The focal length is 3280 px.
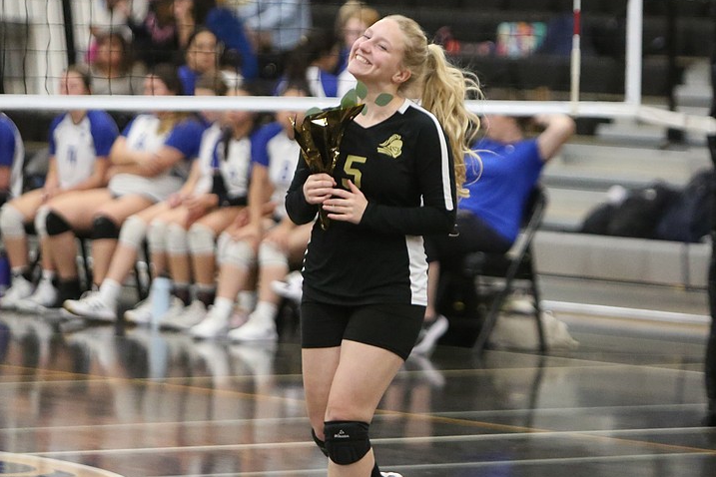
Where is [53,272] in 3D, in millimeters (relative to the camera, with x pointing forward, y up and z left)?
(20180, -211, 1870)

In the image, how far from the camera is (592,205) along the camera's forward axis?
24.7 metres

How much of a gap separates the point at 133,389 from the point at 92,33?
13.7 ft

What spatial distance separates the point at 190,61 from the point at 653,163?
6.17 m

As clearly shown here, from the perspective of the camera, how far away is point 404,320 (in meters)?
8.93

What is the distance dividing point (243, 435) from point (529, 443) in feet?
3.78

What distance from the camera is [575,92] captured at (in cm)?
1457

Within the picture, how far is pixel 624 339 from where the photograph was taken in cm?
1934

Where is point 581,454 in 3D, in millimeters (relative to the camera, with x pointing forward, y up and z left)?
(12776, -841, -870)

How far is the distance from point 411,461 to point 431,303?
5.80 metres

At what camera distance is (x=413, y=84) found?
30.8 ft

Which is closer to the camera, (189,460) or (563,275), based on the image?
(189,460)

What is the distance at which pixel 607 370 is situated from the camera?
56.2 feet

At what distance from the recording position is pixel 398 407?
1442cm

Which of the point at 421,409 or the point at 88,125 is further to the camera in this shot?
the point at 88,125

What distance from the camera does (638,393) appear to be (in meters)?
15.8

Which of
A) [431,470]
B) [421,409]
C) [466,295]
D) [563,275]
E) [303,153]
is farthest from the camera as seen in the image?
[563,275]

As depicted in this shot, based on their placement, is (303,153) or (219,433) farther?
(219,433)

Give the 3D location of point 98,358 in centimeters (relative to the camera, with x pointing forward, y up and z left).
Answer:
(1669, -61, 132)

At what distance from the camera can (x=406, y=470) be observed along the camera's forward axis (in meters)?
11.9

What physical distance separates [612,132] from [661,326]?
231 inches

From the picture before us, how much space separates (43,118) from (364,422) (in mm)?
18992

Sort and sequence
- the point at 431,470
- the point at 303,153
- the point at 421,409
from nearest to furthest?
the point at 303,153 < the point at 431,470 < the point at 421,409
